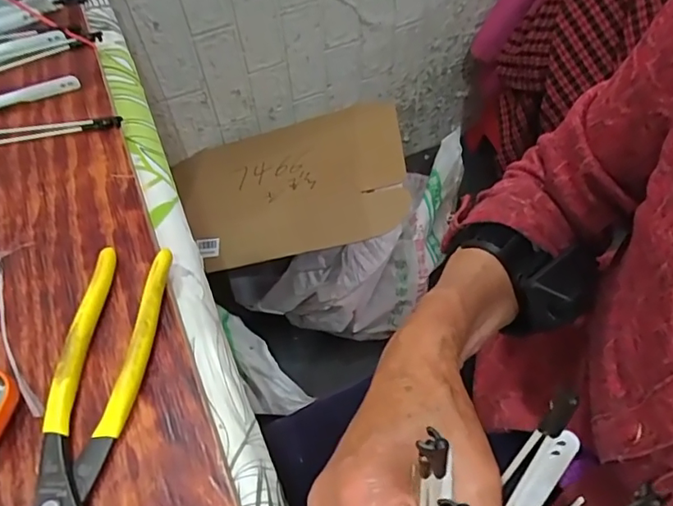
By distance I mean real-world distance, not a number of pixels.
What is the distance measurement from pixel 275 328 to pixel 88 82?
2.486ft

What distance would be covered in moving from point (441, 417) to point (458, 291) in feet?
0.292

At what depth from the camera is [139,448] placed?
285mm

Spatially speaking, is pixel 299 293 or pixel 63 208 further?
pixel 299 293

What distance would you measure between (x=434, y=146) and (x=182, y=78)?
789mm

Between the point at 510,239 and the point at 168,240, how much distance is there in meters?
0.243

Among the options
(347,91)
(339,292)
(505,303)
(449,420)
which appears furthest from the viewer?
(347,91)

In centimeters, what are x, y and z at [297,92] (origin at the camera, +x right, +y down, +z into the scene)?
(-8.5, -35.3, 115.3)

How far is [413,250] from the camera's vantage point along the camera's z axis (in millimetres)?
1014

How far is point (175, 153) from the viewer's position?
1.135m

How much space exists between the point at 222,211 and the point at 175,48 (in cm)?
31.9

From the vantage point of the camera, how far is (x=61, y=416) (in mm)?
285

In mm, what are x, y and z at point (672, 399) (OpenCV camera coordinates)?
(148, 65, 225)

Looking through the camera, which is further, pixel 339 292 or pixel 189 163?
pixel 189 163

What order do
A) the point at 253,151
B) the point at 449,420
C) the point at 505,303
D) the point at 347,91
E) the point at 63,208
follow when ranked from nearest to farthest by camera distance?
1. the point at 449,420
2. the point at 505,303
3. the point at 63,208
4. the point at 253,151
5. the point at 347,91

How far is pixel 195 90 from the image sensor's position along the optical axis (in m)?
1.052

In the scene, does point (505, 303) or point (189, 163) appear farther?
point (189, 163)

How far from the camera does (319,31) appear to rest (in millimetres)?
1116

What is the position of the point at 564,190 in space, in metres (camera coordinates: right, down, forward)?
(0.155, -0.043, 0.351)

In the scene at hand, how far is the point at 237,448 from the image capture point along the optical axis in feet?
0.973

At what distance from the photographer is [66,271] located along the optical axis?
0.350 m

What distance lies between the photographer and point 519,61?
1021 millimetres

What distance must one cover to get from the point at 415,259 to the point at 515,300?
67.1cm
